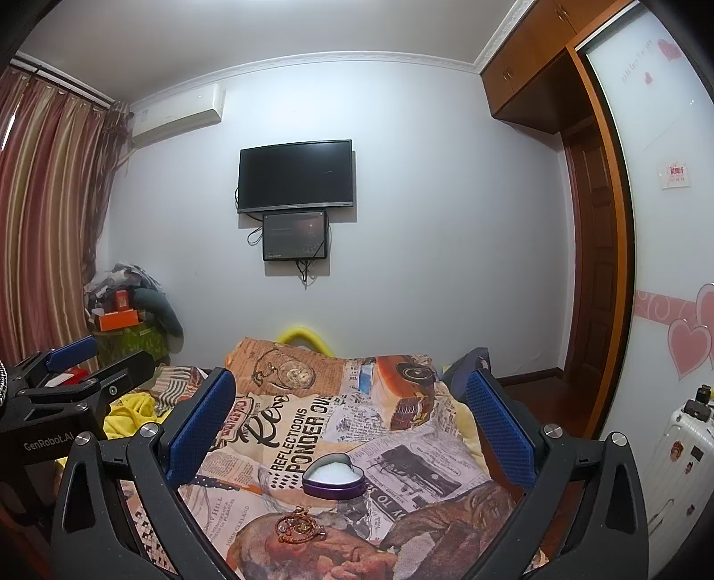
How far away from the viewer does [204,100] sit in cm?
142.0

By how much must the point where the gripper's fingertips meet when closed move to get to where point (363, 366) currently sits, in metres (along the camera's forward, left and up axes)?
(0.924, -0.058, -0.244)

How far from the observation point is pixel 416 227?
1.662 meters

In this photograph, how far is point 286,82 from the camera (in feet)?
5.066

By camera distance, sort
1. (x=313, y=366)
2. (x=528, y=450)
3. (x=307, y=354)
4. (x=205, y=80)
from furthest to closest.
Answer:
(x=205, y=80) > (x=307, y=354) > (x=313, y=366) > (x=528, y=450)

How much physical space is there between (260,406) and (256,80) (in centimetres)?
215.6

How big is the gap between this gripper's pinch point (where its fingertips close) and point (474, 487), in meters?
0.403

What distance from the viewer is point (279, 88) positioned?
5.085ft

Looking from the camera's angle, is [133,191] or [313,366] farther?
[133,191]

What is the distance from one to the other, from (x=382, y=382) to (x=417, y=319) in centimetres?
88.4

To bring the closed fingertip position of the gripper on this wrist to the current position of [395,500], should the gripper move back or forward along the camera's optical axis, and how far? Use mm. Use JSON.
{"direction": "forward", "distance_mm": 201}

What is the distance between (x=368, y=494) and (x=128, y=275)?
6.325 feet

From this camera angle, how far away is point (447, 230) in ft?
5.451

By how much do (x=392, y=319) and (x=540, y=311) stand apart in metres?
1.178

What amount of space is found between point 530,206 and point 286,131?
5.974 feet

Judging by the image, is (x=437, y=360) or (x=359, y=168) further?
(x=437, y=360)

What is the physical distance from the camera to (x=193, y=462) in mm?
70

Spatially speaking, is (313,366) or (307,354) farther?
(307,354)

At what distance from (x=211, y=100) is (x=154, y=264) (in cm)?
128.1

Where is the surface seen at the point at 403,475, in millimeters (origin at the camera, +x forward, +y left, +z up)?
(396, -96, -311)

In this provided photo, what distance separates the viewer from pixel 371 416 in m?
0.634

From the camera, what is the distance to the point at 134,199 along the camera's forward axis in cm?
164.0

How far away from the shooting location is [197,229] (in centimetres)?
167.3

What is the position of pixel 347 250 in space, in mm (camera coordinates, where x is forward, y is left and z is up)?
(1685, 3, 278)

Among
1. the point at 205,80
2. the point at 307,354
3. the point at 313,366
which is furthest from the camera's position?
the point at 205,80

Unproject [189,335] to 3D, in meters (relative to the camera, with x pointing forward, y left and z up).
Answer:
(1.753, 1.145, -0.290)

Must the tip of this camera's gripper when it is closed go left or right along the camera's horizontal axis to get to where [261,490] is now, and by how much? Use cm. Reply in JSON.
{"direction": "left", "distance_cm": 14.0}
